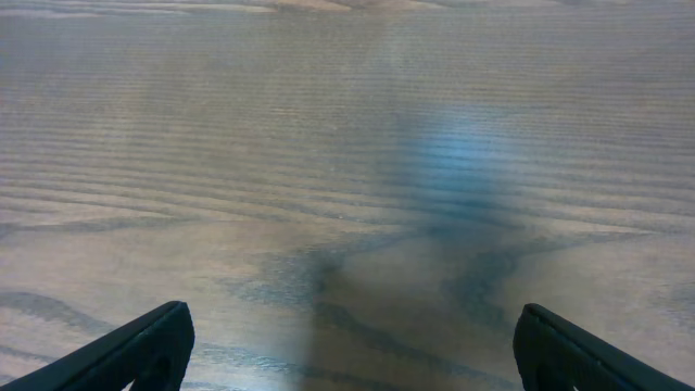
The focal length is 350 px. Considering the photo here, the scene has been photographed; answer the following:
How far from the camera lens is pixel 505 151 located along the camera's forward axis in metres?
0.212

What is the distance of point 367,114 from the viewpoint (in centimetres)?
23.2

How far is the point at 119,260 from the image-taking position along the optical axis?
20.4 centimetres

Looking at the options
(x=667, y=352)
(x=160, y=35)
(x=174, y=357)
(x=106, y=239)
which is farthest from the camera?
(x=160, y=35)

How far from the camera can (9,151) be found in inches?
9.68

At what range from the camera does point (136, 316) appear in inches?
7.44

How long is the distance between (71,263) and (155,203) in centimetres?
5.7

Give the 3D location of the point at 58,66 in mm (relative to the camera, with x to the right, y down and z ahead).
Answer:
(-234, -104, 279)

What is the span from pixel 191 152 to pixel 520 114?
0.214 metres

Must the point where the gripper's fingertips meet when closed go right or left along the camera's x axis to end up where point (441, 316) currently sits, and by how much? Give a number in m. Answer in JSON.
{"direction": "right", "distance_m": 0.047}

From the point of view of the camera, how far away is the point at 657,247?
18.1cm

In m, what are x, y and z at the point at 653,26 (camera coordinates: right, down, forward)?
(0.211, -0.118, 0.244)

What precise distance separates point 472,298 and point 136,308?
0.180 m

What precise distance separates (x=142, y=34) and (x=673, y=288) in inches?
15.45

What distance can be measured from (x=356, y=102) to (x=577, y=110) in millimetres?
140

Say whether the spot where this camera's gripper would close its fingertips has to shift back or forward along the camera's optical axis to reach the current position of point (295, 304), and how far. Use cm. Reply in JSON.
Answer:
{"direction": "forward", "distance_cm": 8.9}

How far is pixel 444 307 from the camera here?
177 millimetres

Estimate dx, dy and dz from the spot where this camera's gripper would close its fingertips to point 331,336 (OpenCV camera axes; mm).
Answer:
(-8, 36, 81)

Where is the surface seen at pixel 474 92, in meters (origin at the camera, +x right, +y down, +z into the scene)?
(0.082, -0.068, 0.232)

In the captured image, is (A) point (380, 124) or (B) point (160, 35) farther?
(B) point (160, 35)

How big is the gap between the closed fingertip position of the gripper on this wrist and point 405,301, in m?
0.092

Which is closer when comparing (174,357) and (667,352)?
(174,357)

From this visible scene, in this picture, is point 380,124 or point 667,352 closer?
point 667,352

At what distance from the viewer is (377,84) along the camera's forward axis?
24.3cm

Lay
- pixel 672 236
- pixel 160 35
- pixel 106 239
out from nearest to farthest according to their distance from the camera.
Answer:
1. pixel 672 236
2. pixel 106 239
3. pixel 160 35

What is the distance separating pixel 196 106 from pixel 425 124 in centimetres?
15.9

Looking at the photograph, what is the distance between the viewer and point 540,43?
0.246 meters
